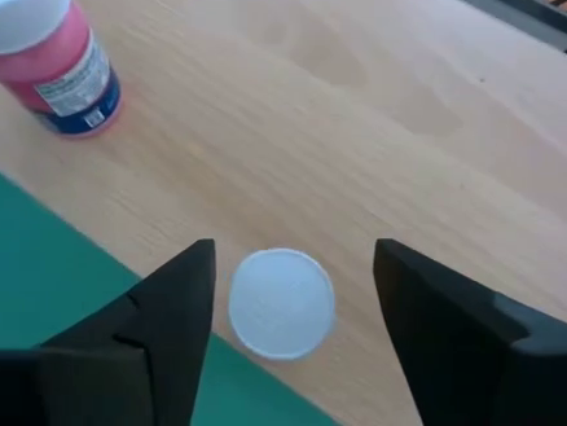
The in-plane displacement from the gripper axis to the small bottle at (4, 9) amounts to 8.1 centimeters left and 6.2 centimeters up.
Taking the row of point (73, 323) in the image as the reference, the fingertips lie above it.
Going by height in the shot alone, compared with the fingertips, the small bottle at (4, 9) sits higher.
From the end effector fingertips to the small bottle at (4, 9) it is 10.6 centimeters.
